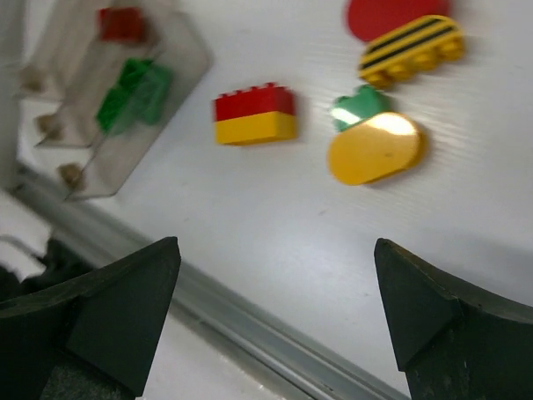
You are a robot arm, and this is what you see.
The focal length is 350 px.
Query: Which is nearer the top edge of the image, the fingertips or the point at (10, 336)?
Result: The fingertips are closer to the top edge than the point at (10, 336).
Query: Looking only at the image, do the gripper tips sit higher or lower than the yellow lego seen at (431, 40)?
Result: The gripper tips are lower in the image.
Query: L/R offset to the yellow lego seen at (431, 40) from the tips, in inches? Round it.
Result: Probably 3in right.
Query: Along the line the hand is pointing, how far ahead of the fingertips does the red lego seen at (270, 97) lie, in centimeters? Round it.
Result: That'd be 15cm.
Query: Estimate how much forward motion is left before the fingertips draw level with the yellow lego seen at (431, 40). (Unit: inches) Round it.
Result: 5in.
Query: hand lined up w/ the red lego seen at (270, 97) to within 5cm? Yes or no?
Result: Yes.
